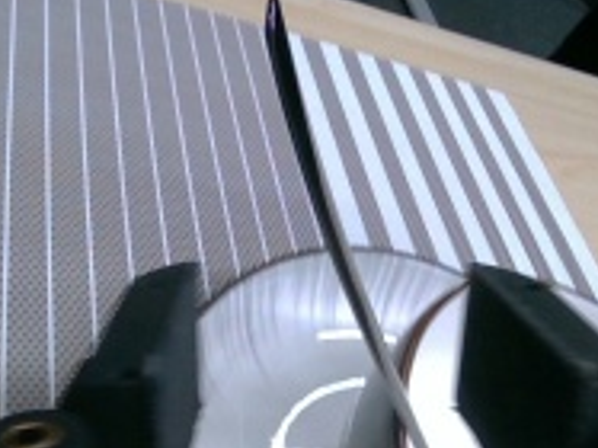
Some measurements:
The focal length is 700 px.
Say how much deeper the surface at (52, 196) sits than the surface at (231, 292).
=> 3.8 centimetres
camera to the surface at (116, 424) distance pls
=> 6.9 centimetres
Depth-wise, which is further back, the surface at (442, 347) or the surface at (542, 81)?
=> the surface at (542, 81)
